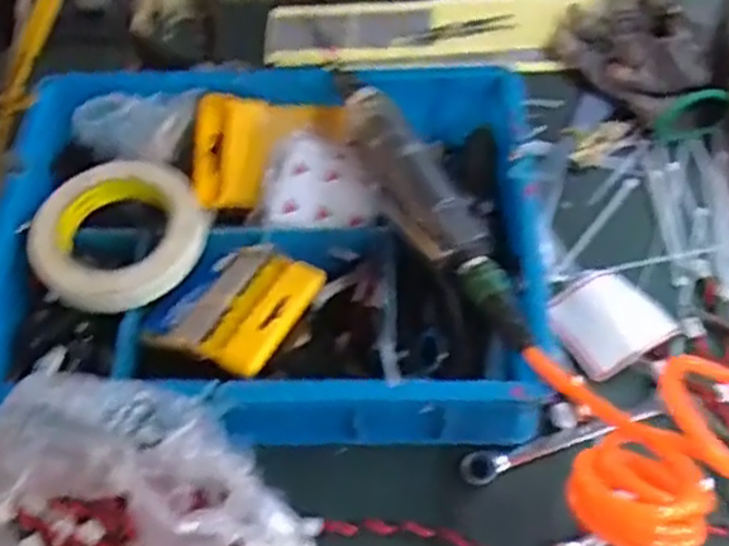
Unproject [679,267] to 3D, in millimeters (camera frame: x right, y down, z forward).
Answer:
(237, -4, 604)

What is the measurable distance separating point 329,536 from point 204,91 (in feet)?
1.12

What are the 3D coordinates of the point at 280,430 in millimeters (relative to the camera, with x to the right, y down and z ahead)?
(-53, 99, 507)

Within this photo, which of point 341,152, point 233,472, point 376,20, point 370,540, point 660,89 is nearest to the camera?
point 233,472

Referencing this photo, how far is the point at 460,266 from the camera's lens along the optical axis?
0.52 metres

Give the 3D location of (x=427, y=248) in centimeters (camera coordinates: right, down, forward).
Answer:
(4.0, -1.6, 51.7)

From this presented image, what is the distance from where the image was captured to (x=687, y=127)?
67.6 centimetres

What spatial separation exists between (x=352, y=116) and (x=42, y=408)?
290 millimetres

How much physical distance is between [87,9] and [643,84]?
3.633 feet

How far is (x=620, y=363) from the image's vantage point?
1.825ft

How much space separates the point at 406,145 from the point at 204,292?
175mm

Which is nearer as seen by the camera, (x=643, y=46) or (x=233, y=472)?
(x=233, y=472)

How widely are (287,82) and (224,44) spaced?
0.494 ft

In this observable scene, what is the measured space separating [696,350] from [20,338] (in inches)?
18.60

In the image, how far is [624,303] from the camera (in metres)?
0.58

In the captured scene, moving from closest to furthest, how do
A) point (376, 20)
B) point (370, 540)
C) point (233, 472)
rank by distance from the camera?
point (233, 472) < point (370, 540) < point (376, 20)

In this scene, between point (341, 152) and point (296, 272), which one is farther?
point (341, 152)

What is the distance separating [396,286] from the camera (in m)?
0.56

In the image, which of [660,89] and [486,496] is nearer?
[486,496]

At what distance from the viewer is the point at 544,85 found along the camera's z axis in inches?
28.51

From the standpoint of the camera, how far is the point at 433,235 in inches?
20.39

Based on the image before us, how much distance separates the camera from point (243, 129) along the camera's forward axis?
62.6 centimetres

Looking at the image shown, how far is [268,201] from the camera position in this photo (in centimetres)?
58.9
